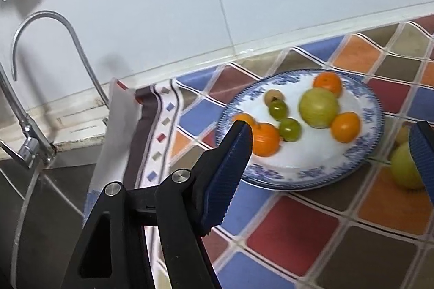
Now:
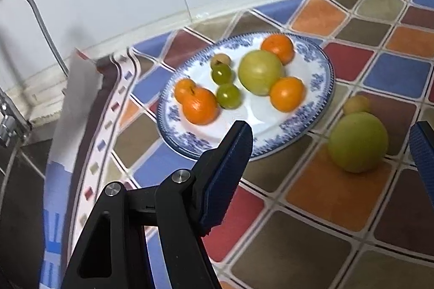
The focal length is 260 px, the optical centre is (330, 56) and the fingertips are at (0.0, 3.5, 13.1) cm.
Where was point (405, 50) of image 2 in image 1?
out of view
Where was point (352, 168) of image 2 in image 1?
[412, 185]
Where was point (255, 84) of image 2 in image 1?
[315, 119]
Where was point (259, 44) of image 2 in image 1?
[310, 82]
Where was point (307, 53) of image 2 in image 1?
[354, 89]
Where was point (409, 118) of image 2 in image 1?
out of view
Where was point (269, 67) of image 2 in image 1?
[327, 103]
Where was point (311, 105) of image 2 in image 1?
[368, 136]
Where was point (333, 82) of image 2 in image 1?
[383, 115]
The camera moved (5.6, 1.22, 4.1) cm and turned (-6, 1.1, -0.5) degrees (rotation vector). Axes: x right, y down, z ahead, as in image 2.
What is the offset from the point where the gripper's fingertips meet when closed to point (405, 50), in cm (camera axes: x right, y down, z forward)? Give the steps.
Match in image 1: out of view, so can't triangulate
Estimated depth: about 33.9 cm
Right of the camera: about 10.0 cm
Down from the camera: about -0.9 cm
From the fingertips = (right, down, depth) - fingertips = (10.0, -0.9, 33.9) - (0.0, 3.5, 13.1) = (10.0, -4.4, 20.8) cm
If I closed now, would that point be between the fingertips? no
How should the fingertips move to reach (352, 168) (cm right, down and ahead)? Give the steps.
Match in image 1: (412, 185)
Lens distortion: too large to triangulate
Estimated depth: about 18.9 cm
Right of the camera: about 1.7 cm
Down from the camera: about 8.7 cm
From the fingertips = (right, down, depth) - fingertips = (1.7, 8.7, 18.9) - (0.0, 3.5, 13.1) = (1.7, 5.2, 5.8) cm
If I closed now, would that point be between the fingertips? no
